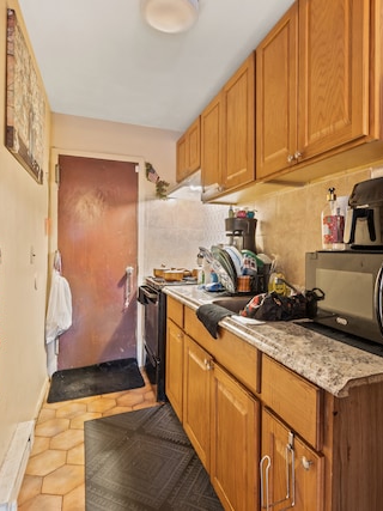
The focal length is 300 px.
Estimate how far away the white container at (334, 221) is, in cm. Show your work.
Opposite edges: (334, 187), (329, 248)
True size ≈ 25.8 cm
Apparent size = sqrt((334 - 329)^2 + (248 - 187)^2) = 61 px
Distance from the camera = focal length * true size / apparent size = 300 * 25.8 / 61 = 126.9 cm
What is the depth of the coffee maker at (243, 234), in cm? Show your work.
Opposite edges: (240, 217), (240, 250)
True size ≈ 24.3 cm
Apparent size = 250 - 217 = 33 px
Distance from the camera = focal length * true size / apparent size = 300 * 24.3 / 33 = 220.9 cm
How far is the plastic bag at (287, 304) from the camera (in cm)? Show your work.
Opposite edges: (244, 307), (323, 299)
True size ≈ 33.3 cm
Apparent size = sqrt((323 - 244)^2 + (307 - 299)^2) = 79 px
Distance from the camera = focal length * true size / apparent size = 300 * 33.3 / 79 = 126.5 cm
